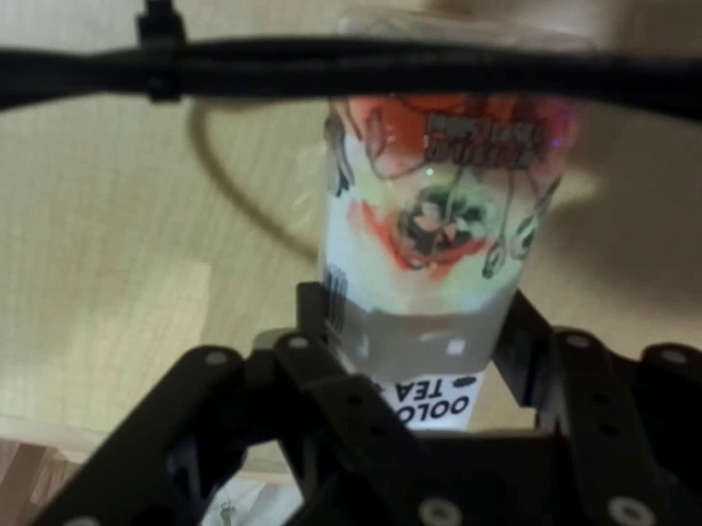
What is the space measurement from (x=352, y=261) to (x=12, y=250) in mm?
135

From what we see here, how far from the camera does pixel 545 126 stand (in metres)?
0.122

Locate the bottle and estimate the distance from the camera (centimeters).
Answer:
[445,220], 13.0 centimeters

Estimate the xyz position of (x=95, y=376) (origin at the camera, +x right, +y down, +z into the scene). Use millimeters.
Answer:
(-109, 49, 221)

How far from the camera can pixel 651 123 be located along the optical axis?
0.203 metres

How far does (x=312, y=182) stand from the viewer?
0.194 meters

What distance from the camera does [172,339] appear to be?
0.713ft

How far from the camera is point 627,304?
0.240 meters

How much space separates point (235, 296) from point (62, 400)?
0.307ft

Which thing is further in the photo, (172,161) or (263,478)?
(263,478)

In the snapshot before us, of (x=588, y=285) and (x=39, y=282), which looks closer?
(x=39, y=282)

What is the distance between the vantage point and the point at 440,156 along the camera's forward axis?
122mm

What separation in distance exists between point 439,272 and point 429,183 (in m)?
0.024

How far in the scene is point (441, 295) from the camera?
14.0 centimetres

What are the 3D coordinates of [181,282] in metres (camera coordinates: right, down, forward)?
(-0.066, 0.008, 0.206)

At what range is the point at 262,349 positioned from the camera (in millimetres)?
130

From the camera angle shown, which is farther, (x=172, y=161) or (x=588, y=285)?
(x=588, y=285)

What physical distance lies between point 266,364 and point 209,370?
0.67 inches
